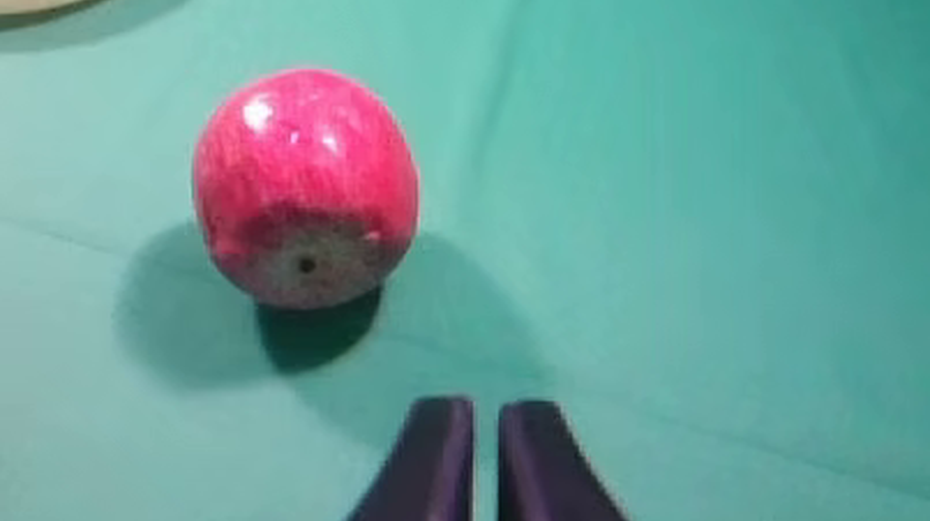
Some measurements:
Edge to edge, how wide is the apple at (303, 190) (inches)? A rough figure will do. 3 in
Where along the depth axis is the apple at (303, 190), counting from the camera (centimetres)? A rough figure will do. 36 cm
